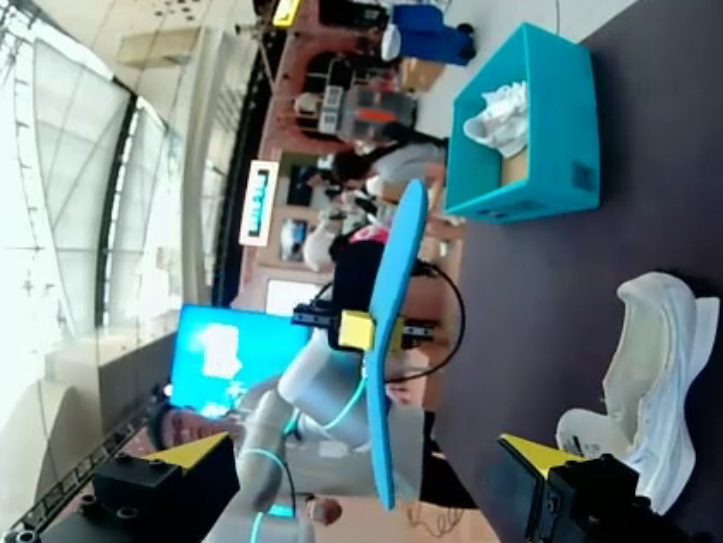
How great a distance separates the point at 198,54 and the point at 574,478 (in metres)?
7.102

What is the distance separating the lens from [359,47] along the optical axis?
5740mm

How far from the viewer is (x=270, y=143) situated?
21.916 feet

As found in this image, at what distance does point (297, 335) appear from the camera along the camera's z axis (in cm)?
163.8

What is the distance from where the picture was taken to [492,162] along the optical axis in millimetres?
809

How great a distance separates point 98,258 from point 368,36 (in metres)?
5.893

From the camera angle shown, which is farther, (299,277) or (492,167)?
(299,277)

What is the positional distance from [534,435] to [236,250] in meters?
6.911

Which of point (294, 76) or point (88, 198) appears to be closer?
point (88, 198)

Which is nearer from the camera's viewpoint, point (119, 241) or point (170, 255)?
point (119, 241)

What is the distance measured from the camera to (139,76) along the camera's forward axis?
473.2cm

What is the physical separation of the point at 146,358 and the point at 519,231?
6.221 meters

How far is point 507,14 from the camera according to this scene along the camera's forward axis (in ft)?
7.536

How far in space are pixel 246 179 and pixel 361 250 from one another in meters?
7.146

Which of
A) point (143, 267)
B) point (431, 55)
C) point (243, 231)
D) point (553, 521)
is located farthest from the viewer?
point (243, 231)

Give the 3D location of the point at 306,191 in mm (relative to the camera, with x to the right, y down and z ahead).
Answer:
(-1051, -1547, 6806)

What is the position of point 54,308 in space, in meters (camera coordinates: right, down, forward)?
(-4.345, 0.374, 3.725)

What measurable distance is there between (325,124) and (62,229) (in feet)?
14.061

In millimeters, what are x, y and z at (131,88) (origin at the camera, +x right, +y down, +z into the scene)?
(-3941, -3289, 4756)

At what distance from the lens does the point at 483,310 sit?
85.1 centimetres

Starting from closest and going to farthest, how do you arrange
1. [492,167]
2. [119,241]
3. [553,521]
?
[553,521] → [492,167] → [119,241]

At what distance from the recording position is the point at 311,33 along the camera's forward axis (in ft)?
18.452

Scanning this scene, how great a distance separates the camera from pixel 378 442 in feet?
0.815
